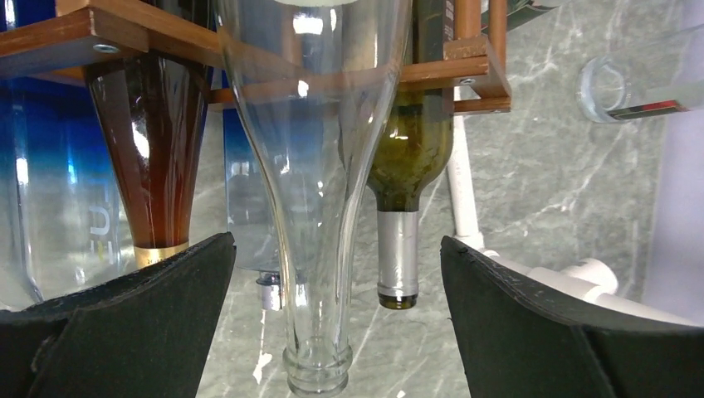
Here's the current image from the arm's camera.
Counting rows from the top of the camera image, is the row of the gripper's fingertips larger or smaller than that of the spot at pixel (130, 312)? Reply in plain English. The row number is smaller for the gripper's fingertips.
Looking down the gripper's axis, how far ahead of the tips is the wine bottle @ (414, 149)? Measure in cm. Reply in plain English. Around 9.2 cm to go.
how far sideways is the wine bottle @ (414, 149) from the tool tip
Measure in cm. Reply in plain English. Roughly 4.6 cm to the right.
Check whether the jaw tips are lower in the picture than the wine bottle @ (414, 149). Yes.
